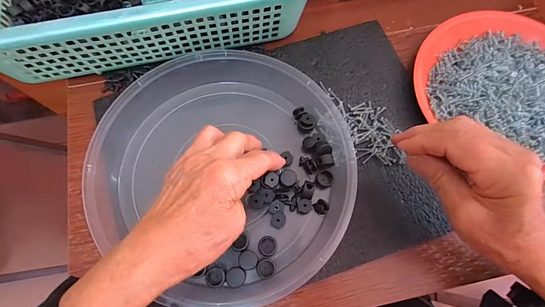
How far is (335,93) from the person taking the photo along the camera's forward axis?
1.087ft

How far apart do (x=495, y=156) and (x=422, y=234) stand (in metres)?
0.12

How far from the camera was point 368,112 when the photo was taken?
32.4cm

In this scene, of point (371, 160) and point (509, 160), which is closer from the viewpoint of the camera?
point (509, 160)

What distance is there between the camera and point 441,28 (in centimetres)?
33.7

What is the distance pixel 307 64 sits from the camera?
1.129ft

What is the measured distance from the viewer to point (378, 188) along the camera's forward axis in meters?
0.30

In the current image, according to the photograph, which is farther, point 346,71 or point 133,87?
point 346,71

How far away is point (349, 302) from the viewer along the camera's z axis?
271mm

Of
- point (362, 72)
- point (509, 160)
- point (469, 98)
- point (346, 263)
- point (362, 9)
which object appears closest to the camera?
point (509, 160)

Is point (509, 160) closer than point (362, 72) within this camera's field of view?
Yes

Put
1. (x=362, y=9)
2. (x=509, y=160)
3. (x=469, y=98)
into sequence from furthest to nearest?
(x=362, y=9)
(x=469, y=98)
(x=509, y=160)

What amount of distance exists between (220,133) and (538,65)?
344 mm

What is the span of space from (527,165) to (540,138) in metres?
0.16

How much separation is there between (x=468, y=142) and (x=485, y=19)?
0.745 feet

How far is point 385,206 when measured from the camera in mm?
296

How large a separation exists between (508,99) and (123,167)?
382mm

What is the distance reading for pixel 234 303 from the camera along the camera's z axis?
0.24 meters

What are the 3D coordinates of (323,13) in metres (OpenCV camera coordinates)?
(0.063, -0.173, 0.380)

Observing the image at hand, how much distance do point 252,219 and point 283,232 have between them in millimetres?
32

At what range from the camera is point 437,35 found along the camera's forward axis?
0.34m

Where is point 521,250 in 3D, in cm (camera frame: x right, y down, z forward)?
(16.5, 6.5, 20.0)

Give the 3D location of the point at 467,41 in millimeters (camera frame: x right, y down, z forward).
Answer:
(224, -129, 354)
